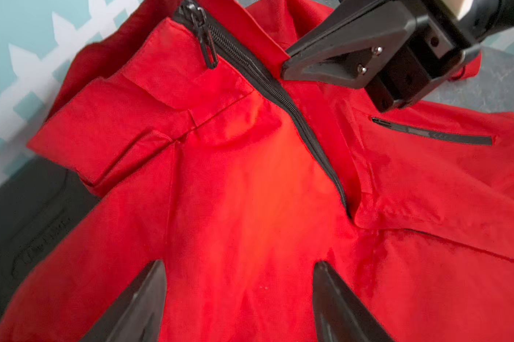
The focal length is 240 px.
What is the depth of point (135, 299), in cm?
7.3
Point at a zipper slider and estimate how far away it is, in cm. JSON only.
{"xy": [194, 12], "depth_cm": 13.5}
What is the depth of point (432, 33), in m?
0.15
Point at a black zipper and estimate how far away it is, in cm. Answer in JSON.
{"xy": [469, 139], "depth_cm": 38.3}
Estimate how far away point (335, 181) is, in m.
0.30
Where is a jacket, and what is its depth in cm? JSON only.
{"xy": [250, 176], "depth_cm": 18.8}
